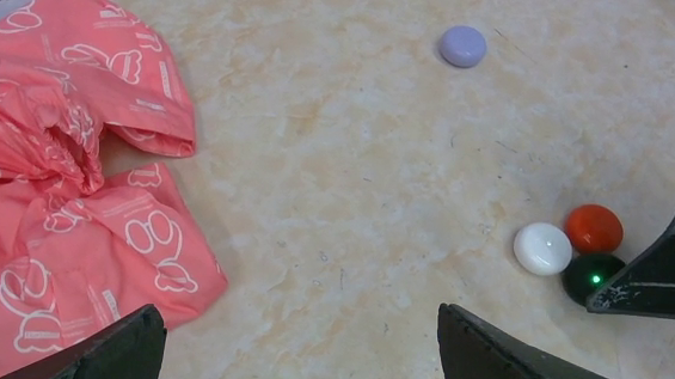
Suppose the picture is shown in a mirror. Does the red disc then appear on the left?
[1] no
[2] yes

2

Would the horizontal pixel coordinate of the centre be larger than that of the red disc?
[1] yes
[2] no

2

